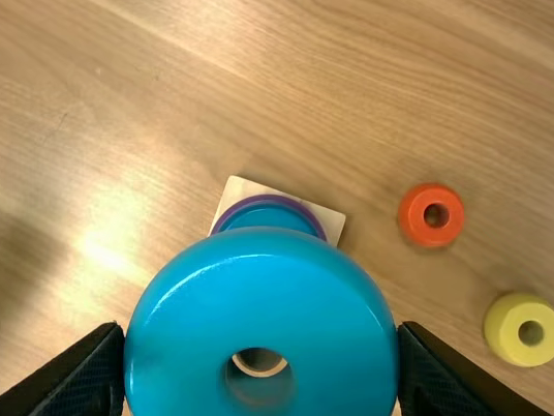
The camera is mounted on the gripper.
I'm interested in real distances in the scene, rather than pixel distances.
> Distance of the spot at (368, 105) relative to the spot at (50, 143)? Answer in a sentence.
The spot at (368, 105) lies at a distance from the spot at (50, 143) of about 0.233 metres.
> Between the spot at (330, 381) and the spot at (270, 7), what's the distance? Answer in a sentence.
distance from the spot at (330, 381) to the spot at (270, 7) is roughly 0.270 metres
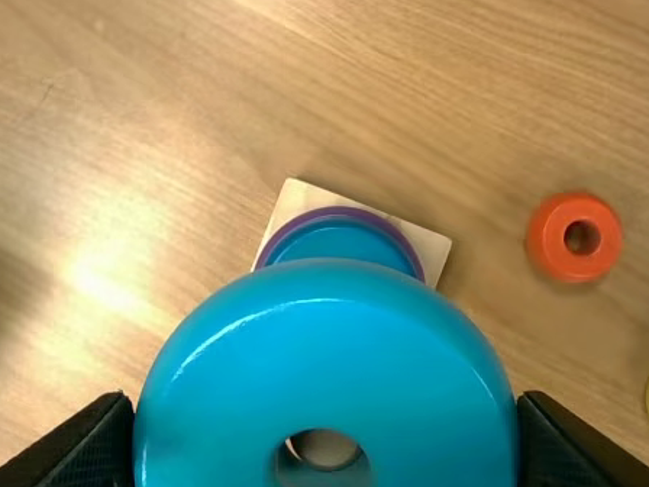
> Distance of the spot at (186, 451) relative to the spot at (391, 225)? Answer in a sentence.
The spot at (186, 451) lies at a distance from the spot at (391, 225) of about 0.180 metres.
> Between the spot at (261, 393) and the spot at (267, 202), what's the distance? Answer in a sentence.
distance from the spot at (261, 393) to the spot at (267, 202) is roughly 0.205 metres
